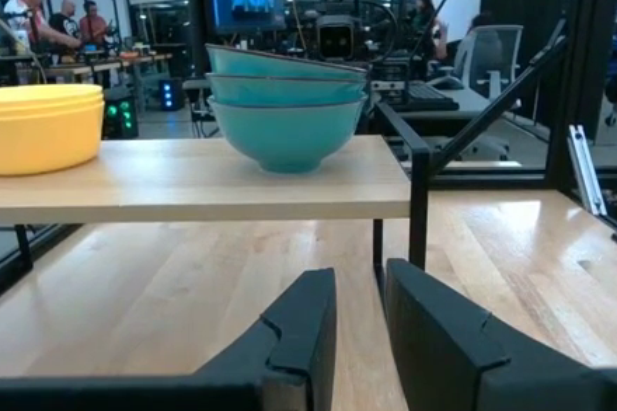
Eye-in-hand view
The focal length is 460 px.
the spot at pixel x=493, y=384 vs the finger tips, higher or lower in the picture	lower
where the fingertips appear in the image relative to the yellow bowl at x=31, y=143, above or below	below
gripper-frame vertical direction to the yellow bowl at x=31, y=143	down
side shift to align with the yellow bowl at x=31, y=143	left: 0.226 m
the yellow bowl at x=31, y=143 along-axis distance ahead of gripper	0.239 m
